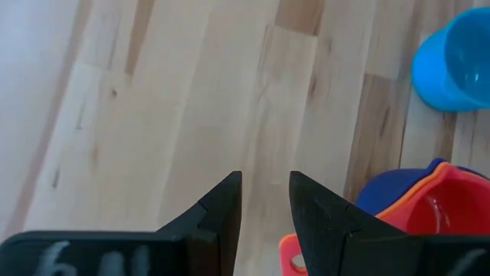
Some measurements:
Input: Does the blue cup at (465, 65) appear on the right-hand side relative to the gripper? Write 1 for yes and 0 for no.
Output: 1
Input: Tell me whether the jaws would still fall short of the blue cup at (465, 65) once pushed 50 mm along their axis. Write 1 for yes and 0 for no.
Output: 1
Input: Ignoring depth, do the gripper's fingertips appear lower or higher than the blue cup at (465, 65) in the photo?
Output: lower
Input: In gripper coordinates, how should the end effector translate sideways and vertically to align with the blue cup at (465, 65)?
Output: 170 mm right, then 44 mm up
